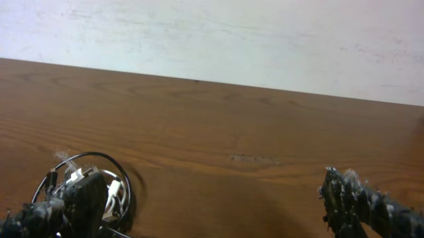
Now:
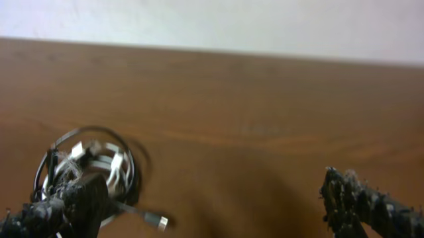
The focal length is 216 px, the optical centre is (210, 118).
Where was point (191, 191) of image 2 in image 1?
[183, 218]
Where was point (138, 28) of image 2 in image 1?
[138, 56]
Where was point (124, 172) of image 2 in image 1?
[119, 199]
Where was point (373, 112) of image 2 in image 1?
[357, 144]
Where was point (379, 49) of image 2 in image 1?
[362, 85]
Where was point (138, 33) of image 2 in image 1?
[139, 61]
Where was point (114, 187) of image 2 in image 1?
[109, 213]
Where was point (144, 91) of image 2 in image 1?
[141, 117]
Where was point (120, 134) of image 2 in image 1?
[116, 160]
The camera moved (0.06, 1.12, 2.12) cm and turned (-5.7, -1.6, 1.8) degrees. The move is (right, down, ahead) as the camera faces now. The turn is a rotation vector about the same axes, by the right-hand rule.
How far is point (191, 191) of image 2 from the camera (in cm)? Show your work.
In image 1: (183, 218)
Lens distortion: small
With the camera's turn undone = (183, 218) rotated by (5.7, 1.6, -1.8) degrees = (193, 193)
Parallax in x = 193 - 191 = 2 px, too small to triangulate
Depth by eye ≈ 24.9 cm
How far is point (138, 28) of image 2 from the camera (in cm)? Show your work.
In image 1: (138, 56)
Lens distortion: small
With the camera's turn undone = (138, 56) rotated by (5.7, 1.6, -1.8) degrees = (140, 35)
Parallax in y = 35 - 28 = 7 px, too small to triangulate
Depth by eye ≈ 54.7 cm
